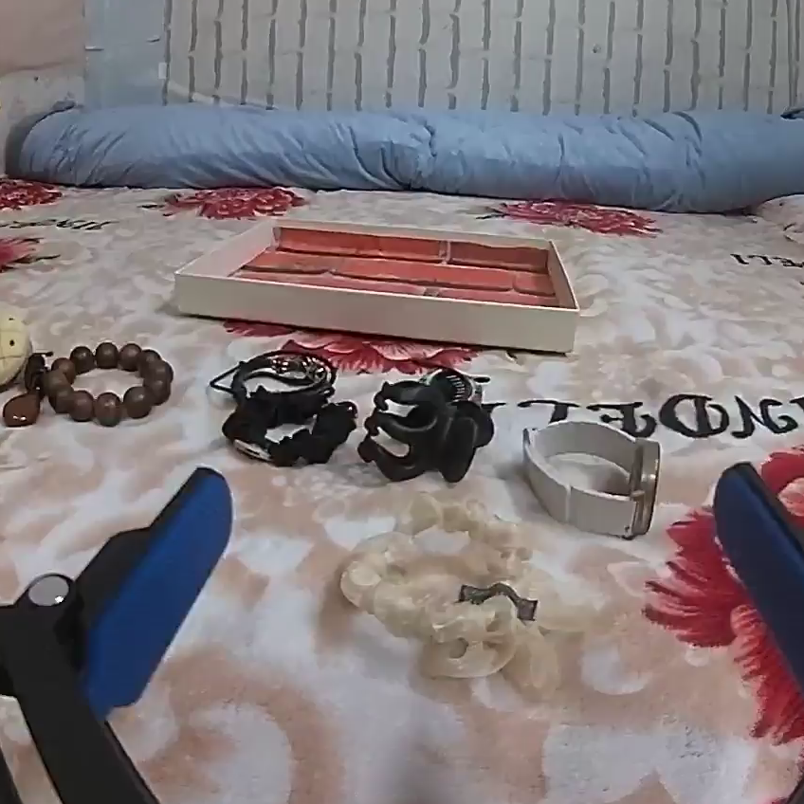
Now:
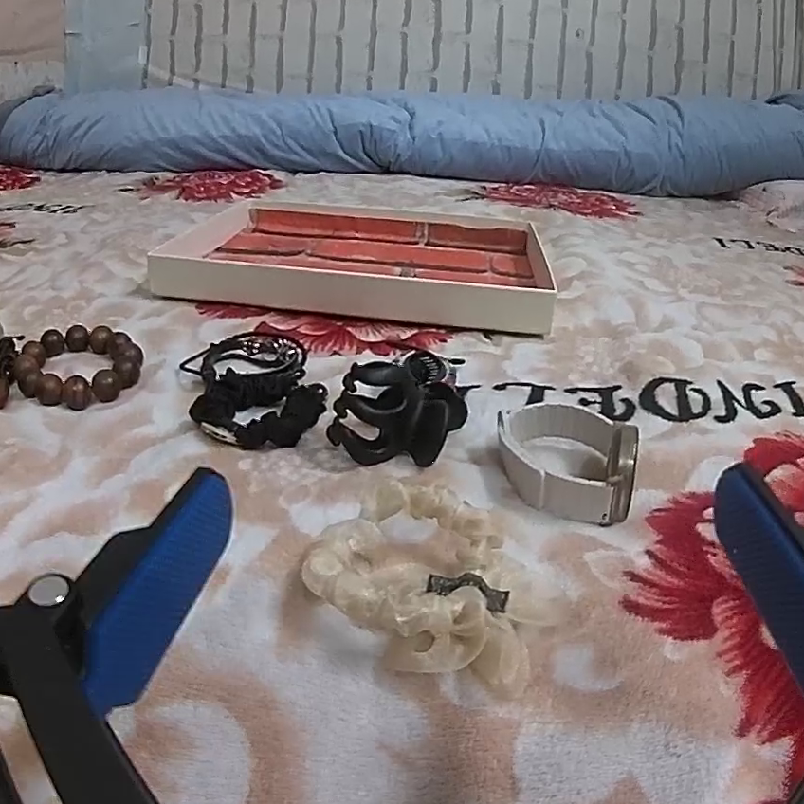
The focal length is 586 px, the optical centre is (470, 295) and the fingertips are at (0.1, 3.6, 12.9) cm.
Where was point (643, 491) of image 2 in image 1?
[664, 505]
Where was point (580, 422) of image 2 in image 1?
[604, 438]
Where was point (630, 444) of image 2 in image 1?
[652, 459]
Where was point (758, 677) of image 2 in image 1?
[774, 681]
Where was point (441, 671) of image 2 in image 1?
[474, 676]
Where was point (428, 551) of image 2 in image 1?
[460, 562]
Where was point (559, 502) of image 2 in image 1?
[585, 515]
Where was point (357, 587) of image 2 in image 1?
[395, 597]
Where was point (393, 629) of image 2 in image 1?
[430, 636]
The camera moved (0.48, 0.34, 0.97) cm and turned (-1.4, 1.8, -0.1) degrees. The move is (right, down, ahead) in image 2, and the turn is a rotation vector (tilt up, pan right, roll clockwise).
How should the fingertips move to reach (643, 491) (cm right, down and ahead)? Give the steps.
Same point in image 1: (664, 505)
Lens distortion: too large to triangulate
Estimated depth ≈ 25.4 cm
Right of the camera ≈ 8.1 cm
Down from the camera ≈ 9.2 cm
From the fingertips = (right, down, depth) − fingertips = (8.1, 9.2, 25.4) − (0.1, 3.6, 12.9) = (8.0, 5.6, 12.5) cm
Would the fingertips close on that exact spot? no
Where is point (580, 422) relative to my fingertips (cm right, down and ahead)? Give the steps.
Same point in image 1: (604, 438)
Lens distortion: small
With the camera's turn undone = (604, 438) rotated by (1.4, -1.8, 0.1) degrees = (584, 422)
Shift in x = 584 − 580 = 4 px, too small to triangulate
Estimated depth ≈ 28.7 cm
Right of the camera ≈ 5.6 cm
Down from the camera ≈ 6.4 cm
From the fingertips = (right, down, depth) − fingertips = (5.6, 6.4, 28.7) − (0.1, 3.6, 12.9) = (5.5, 2.8, 15.8) cm
Would the fingertips close on that exact spot? no
